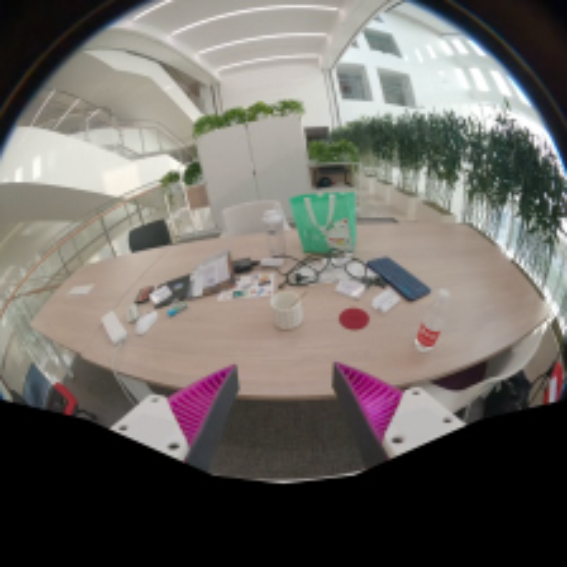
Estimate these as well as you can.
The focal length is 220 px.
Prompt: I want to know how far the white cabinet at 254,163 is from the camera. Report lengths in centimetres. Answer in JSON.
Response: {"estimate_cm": 271.8}

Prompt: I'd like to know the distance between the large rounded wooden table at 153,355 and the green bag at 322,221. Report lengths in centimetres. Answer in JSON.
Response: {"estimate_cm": 79.1}

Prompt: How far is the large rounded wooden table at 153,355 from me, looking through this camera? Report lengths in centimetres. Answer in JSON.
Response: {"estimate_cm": 56.8}

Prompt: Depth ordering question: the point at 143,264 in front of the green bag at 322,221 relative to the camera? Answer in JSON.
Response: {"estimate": false}

